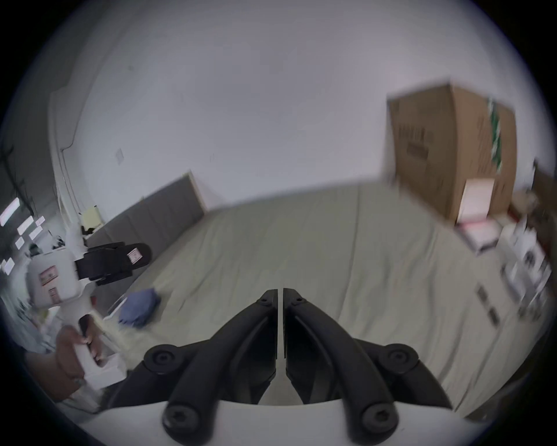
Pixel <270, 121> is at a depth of 92cm.
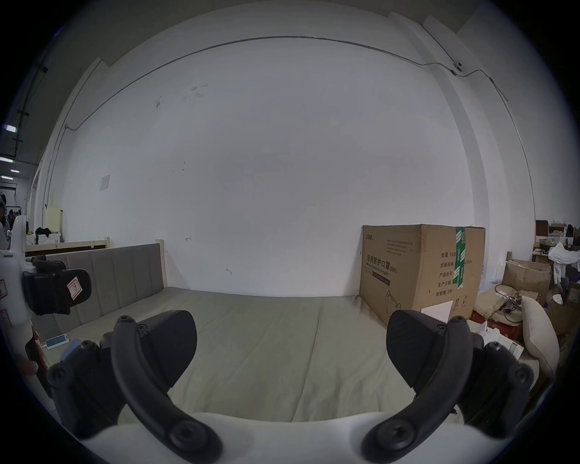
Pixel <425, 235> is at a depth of 51cm.
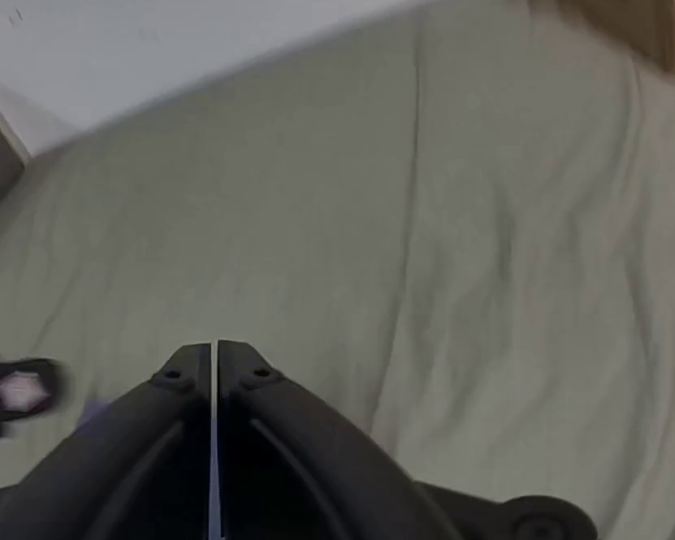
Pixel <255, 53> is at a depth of 103cm.
